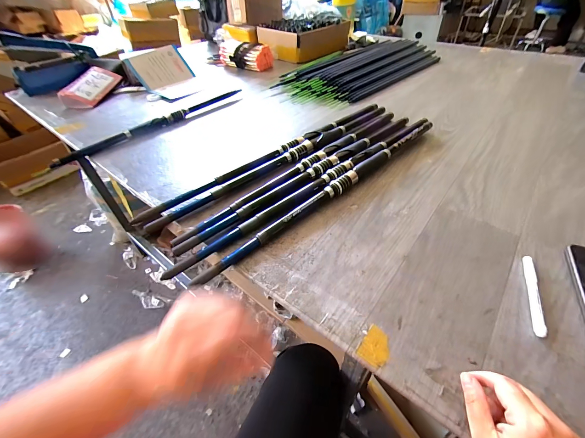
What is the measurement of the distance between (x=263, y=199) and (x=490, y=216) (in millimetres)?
393

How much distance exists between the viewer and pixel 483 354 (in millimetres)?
305

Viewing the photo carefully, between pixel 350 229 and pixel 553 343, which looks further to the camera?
pixel 350 229

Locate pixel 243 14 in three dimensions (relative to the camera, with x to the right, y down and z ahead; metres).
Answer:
(-0.216, -0.895, 1.184)

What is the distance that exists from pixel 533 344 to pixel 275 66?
121.5 centimetres

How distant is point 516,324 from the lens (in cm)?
32.6

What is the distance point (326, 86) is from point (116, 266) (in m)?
1.230

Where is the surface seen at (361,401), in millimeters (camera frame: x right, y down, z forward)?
(236, 623, 919)

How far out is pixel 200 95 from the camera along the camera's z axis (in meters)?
0.908

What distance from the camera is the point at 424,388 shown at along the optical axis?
285mm

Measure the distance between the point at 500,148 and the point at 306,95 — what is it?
0.548 m

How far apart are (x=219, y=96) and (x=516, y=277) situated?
35.61 inches

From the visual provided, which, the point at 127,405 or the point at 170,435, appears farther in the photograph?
the point at 170,435

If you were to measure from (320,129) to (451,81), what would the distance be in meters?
0.571

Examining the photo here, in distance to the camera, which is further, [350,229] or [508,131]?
[508,131]

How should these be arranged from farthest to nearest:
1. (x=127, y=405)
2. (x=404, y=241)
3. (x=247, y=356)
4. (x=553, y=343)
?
(x=247, y=356)
(x=404, y=241)
(x=553, y=343)
(x=127, y=405)

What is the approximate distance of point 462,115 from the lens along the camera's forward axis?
2.398ft

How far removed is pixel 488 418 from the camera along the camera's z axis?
0.239 metres

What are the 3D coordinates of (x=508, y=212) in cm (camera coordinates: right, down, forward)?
(37.3, -1.0, 46.4)

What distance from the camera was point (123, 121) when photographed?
0.811 m

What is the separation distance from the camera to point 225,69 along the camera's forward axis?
1.143 m

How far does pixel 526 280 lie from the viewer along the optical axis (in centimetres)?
36.3

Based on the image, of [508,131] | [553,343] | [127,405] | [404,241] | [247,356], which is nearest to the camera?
[127,405]
